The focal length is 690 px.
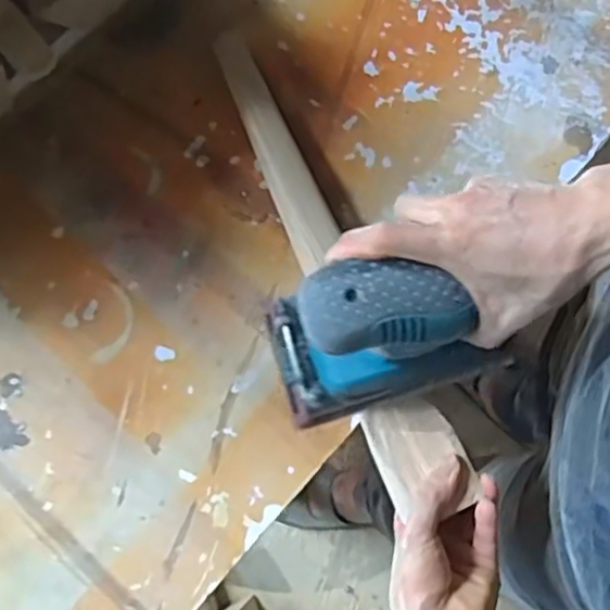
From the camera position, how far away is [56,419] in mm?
637

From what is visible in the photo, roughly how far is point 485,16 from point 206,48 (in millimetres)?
280

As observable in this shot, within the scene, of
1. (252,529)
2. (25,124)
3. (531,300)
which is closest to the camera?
(531,300)

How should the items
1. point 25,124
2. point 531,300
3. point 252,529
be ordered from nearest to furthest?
point 531,300
point 252,529
point 25,124

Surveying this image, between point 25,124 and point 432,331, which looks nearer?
point 432,331

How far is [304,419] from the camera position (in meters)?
0.524

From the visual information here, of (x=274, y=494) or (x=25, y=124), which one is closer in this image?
(x=274, y=494)

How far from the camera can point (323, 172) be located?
25.11 inches

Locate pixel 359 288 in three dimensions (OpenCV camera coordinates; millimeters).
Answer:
(34, -12, 418)

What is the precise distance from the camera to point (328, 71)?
2.147 ft

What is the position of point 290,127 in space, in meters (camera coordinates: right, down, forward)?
(-0.013, -0.169, 0.642)

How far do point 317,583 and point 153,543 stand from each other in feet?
2.579

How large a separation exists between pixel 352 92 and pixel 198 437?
0.345 meters

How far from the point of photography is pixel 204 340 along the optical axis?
63.5 centimetres

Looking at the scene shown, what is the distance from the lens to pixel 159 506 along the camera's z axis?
621mm

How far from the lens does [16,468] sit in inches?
24.96

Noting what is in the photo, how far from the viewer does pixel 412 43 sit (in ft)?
2.116

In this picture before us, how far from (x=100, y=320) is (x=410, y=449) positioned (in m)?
0.298

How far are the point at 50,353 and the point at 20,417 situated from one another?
0.058m

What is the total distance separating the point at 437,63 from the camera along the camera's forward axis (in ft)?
2.110

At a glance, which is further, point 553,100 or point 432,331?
point 553,100

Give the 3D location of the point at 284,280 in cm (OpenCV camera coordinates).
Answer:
(-1.6, -2.5, 63.4)

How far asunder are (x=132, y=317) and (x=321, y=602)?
876 millimetres
